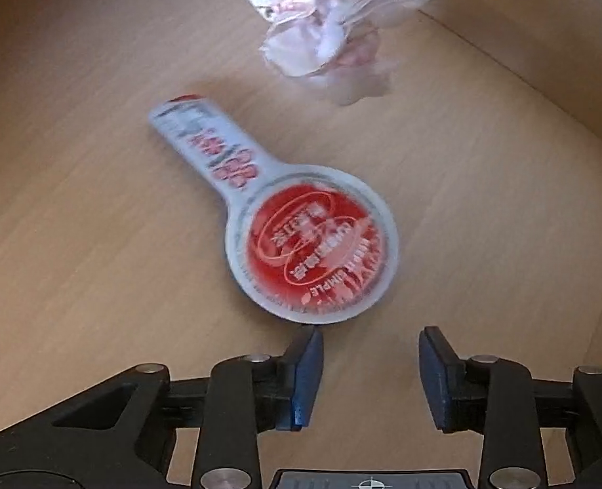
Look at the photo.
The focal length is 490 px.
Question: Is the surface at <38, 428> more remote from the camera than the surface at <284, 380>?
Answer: Nope

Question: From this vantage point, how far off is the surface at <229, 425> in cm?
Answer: 7.8 cm

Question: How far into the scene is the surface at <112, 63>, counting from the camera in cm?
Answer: 20.7 cm

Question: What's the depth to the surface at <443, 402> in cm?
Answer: 10.2 cm

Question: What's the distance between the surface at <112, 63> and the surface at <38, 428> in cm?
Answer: 18.3 cm

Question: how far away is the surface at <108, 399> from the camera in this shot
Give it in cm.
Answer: 9.1 cm

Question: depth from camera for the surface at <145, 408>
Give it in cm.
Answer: 8.4 cm

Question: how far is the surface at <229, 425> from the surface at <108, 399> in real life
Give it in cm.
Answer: 3.0 cm

